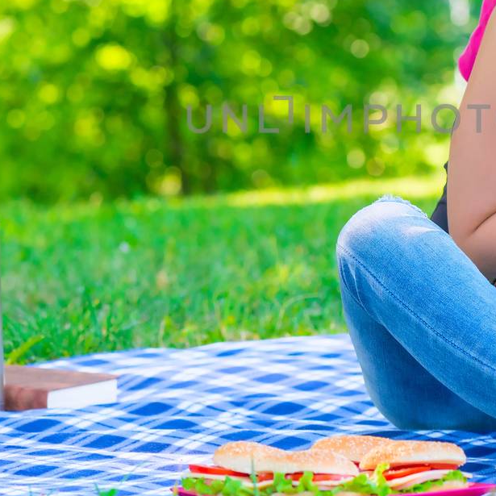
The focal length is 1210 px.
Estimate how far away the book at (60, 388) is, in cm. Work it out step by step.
Edges: (3, 388), (117, 388)
Physical span ≈ 26.2 cm
Apparent span = 117 - 3 = 114 px
Distance from the camera = focal length * physical span / apparent span = 1210 * 26.2 / 114 = 278.1 cm
